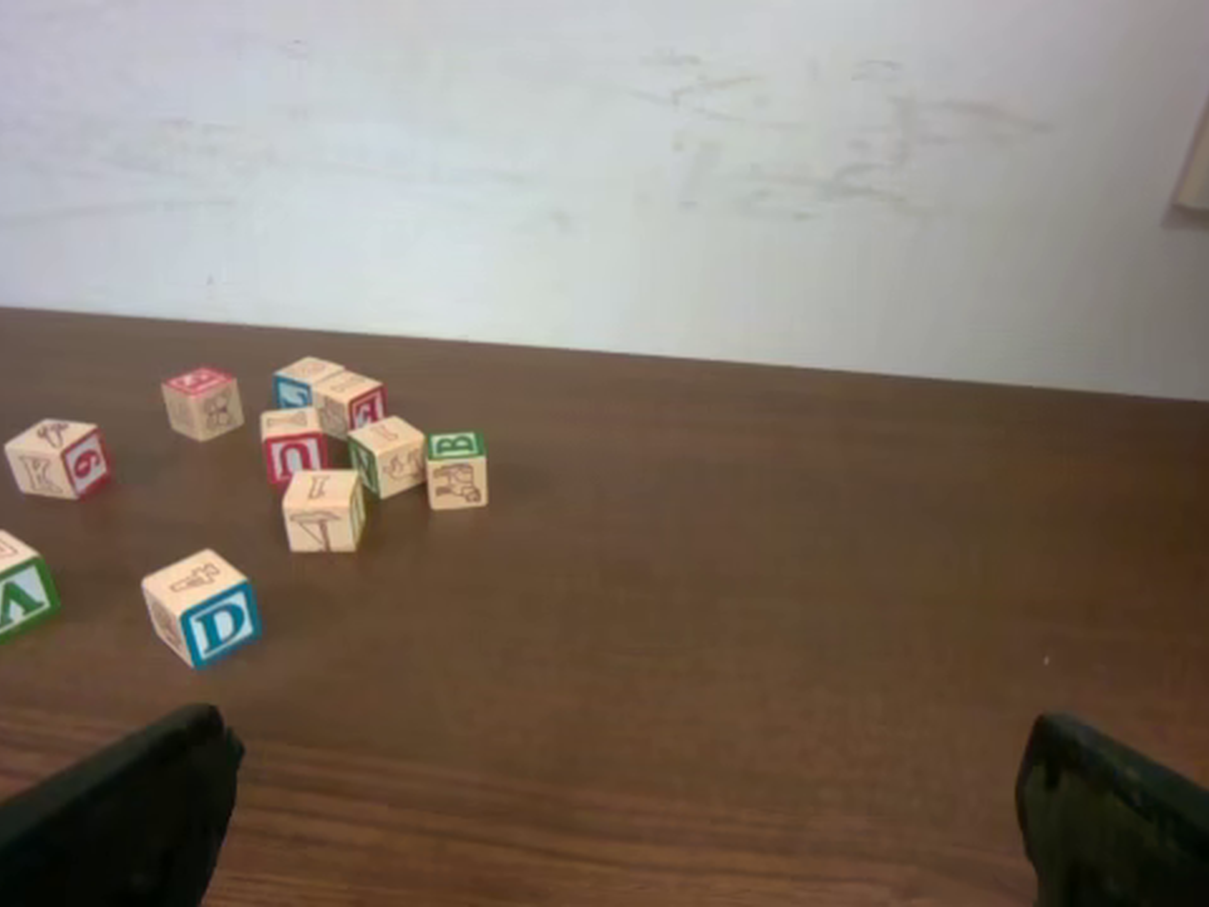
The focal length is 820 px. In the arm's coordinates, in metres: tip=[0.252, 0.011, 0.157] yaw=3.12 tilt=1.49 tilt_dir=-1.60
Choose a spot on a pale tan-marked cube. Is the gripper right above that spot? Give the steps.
Pale tan-marked cube: pixel (323, 512)
Going straight down, the gripper lands: below the image
Error right in the image ~ -0.133 m
Error up in the image ~ 0.252 m
Image right, in the arm's axes = (cos(yaw), sin(yaw)) = (cos(3.12), sin(3.12)) = (-1.000, 0.022)
Image up, in the arm's axes = (-sin(yaw), cos(yaw)) = (-0.022, -1.000)
Move = error right * image right + error up * image up = -0.133 * (-1.000, 0.022) + 0.252 * (-0.022, -1.000) = (0.127, -0.255) m
New position = tip + move = (0.252, 0.011) + (0.127, -0.255) = (0.379, -0.244) m
Distance to move = sqrt(0.127**2 + (-0.255)**2) = 0.285 m
Lined up (within 0.02 m)? 0.285 >= 0.02, so no
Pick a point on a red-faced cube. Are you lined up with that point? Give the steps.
Red-faced cube: pixel (56, 452)
Going straight down, the gripper lands: below the image
Error right in the image ~ -0.277 m
Error up in the image ~ 0.286 m
Image right, in the arm's axes = (cos(yaw), sin(yaw)) = (cos(3.12), sin(3.12)) = (-1.000, 0.022)
Image up, in the arm's axes = (-sin(yaw), cos(yaw)) = (-0.022, -1.000)
Move = error right * image right + error up * image up = -0.277 * (-1.000, 0.022) + 0.286 * (-0.022, -1.000) = (0.271, -0.292) m
New position = tip + move = (0.252, 0.011) + (0.271, -0.292) = (0.523, -0.281) m
Distance to move = sqrt(0.271**2 + (-0.292)**2) = 0.398 m
Lined up (within 0.02 m)? 0.398 >= 0.02, so no
